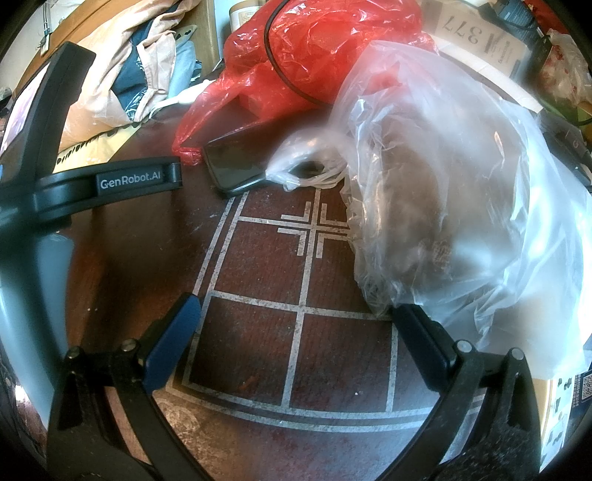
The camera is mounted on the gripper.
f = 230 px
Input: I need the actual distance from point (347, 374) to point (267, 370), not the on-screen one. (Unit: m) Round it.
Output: 0.04 meters.
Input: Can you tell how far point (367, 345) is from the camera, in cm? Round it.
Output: 11 centimeters.
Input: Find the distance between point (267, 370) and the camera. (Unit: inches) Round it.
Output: 4 inches.
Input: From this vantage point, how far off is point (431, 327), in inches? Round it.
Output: 3 inches.
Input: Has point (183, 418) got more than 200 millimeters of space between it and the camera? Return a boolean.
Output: False
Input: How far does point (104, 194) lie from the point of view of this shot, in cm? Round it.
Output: 7 centimeters.
